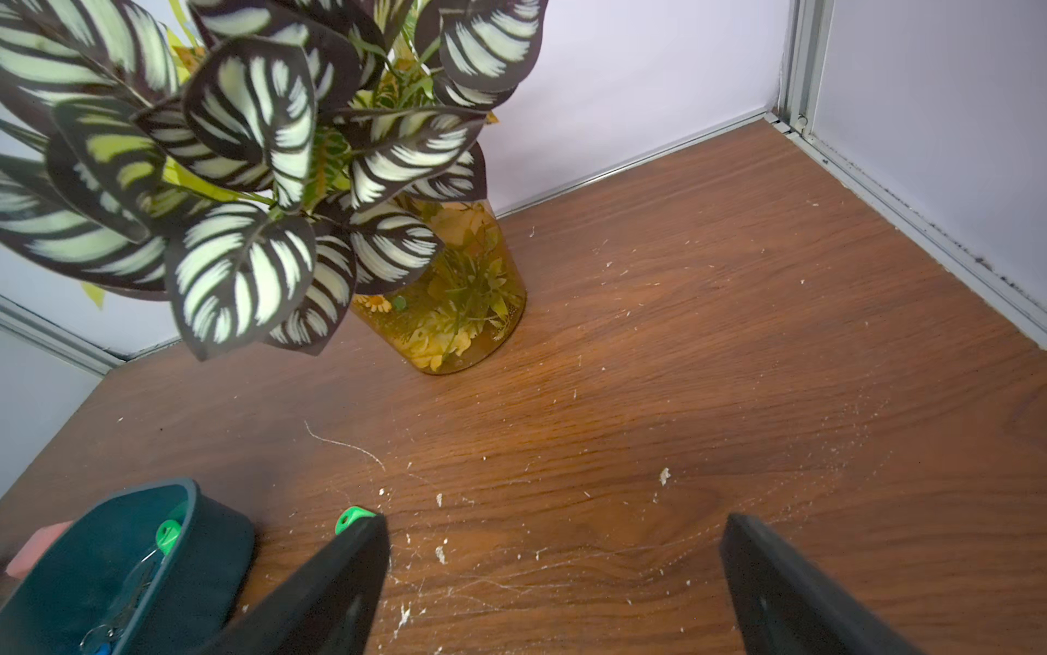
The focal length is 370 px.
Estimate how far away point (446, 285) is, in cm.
30.4
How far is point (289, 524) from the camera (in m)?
0.323
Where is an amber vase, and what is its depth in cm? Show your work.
Location: (449, 319)
Opposite edges: (412, 364), (483, 201)
Size in the image = √((483 − 412)² + (364 − 201)²) = 178 px
Physical size ≈ 15.9 cm
Distance = focal length × physical size ÷ size in the image = 370 × 15.9 ÷ 178 = 33.1 cm
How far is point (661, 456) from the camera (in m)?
0.245
